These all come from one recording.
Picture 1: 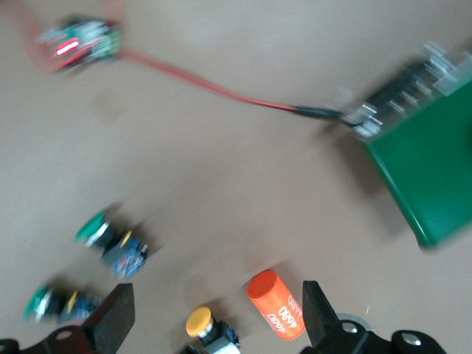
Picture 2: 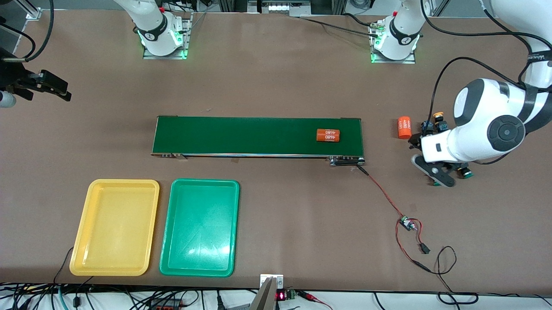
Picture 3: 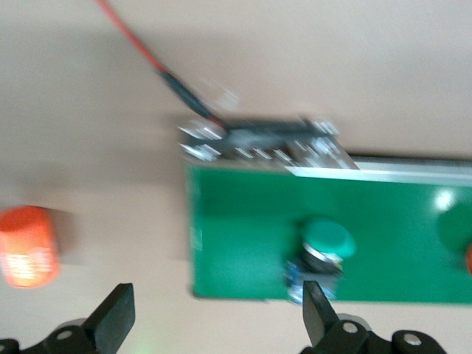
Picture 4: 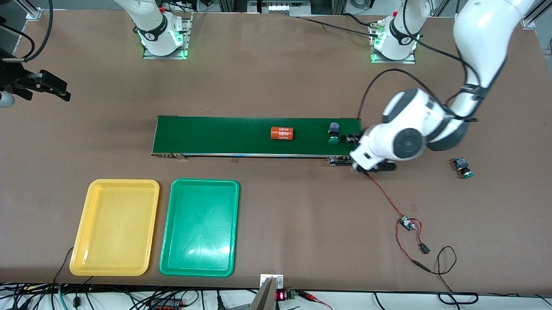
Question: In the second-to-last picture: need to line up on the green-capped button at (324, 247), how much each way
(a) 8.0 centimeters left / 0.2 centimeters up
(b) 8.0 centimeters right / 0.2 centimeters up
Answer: (b) 8.0 centimeters right / 0.2 centimeters up

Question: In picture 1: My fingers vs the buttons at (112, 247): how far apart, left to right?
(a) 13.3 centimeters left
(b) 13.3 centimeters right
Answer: (a) 13.3 centimeters left

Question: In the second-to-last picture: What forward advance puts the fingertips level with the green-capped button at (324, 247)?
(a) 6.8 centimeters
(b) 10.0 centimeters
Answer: (a) 6.8 centimeters

